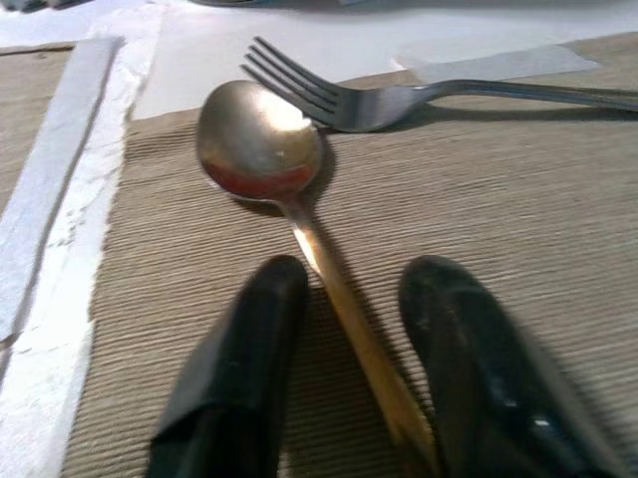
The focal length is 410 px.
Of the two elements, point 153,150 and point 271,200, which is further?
point 153,150

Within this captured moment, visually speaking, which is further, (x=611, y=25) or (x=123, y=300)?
(x=611, y=25)

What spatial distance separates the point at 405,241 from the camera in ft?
0.363

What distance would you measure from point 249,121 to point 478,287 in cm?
9.8

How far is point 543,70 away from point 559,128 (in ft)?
0.119

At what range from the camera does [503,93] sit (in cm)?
14.4

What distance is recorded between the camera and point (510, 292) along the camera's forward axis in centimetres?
9.7

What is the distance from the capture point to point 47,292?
114 millimetres

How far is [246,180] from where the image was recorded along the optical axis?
0.128 meters

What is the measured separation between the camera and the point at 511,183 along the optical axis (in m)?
0.119

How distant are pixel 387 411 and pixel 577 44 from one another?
16.6 centimetres

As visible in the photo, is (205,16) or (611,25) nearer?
(611,25)

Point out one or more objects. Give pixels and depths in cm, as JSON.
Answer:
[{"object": "shiny gold-coloured metal spoon", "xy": [262, 154], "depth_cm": 13.3}, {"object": "silver metal fork", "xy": [399, 99], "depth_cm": 14.7}]

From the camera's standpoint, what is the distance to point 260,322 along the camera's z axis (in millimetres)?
78

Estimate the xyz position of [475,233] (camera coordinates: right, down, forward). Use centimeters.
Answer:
(4.2, -0.1, 11.0)

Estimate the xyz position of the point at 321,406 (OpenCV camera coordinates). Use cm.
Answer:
(-0.1, 3.7, 8.6)

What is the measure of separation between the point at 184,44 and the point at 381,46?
10.5 cm

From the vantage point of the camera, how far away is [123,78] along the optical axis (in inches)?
7.59
